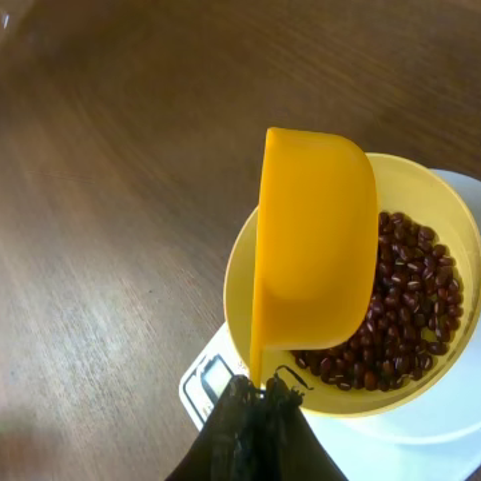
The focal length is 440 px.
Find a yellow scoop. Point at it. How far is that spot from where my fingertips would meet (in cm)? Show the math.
Where the fingertips would meet: pixel (261, 399), depth ≈ 9.5 cm
Yellow scoop: pixel (317, 219), depth ≈ 10.2 cm
Ahead = object depth - fingertip depth = 10.2 - 9.5 = 0.7 cm
Right of the fingertips ≈ 1.3 cm
Down from the fingertips ≈ -4.0 cm
Distance = √(ahead² + right² + down²) = √(0.7² + 1.3² + (-4.0)²) = 4.3 cm
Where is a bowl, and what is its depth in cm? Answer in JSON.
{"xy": [416, 194], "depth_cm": 20.5}
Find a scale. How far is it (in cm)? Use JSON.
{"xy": [430, 440], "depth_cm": 19.5}
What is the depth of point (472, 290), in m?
0.19
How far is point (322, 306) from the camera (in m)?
0.10
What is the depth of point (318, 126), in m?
0.34
